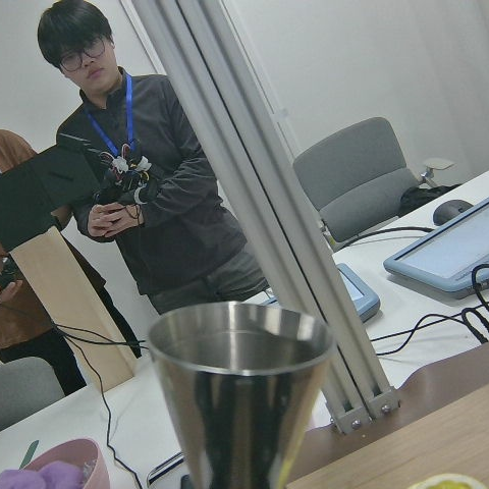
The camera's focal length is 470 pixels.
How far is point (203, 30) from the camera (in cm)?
38.7
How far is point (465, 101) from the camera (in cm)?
232.1
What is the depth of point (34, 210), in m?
1.017
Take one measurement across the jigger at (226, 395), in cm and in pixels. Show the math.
True size: about 5.5 cm
Opposite edges: (164, 395), (316, 395)
Size in the image = 316 - 164 = 152 px
